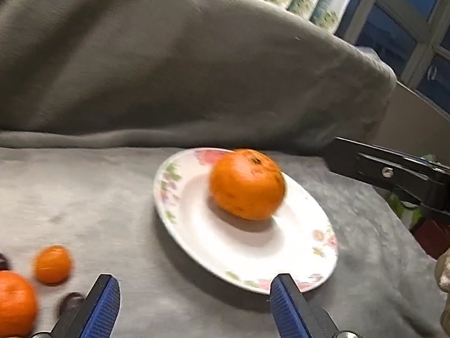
Q1. If this photo were cropped to just its left half, would most of the floral plate at 295,243 survive the crop?
A1. No.

Q2. Rotate the picture 90 degrees anticlockwise: which edge, bottom or top, is the floral plate at 295,243 now closer to?
A2. Top.

